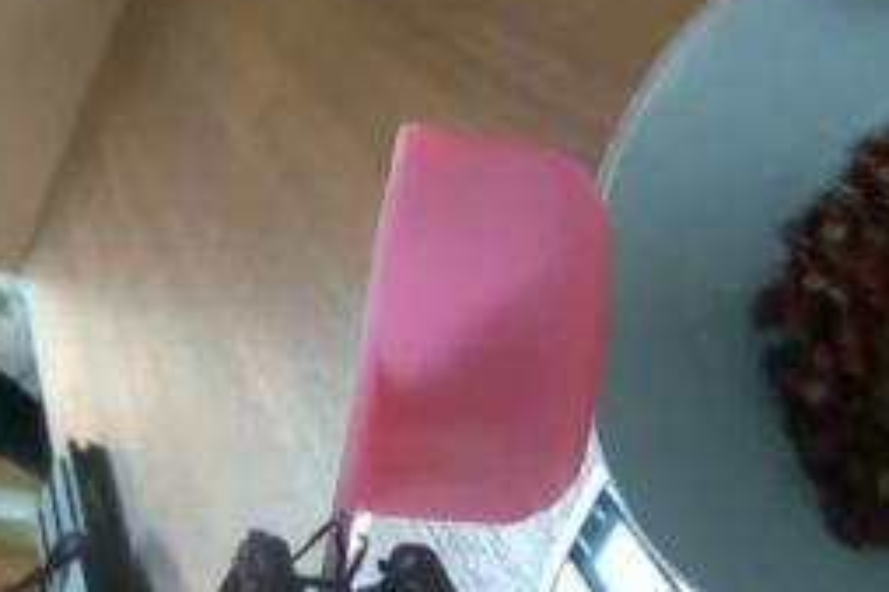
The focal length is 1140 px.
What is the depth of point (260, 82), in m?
0.65
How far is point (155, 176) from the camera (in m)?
0.76
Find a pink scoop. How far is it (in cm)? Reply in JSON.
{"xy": [491, 250], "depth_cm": 10.6}
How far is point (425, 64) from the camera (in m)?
0.49
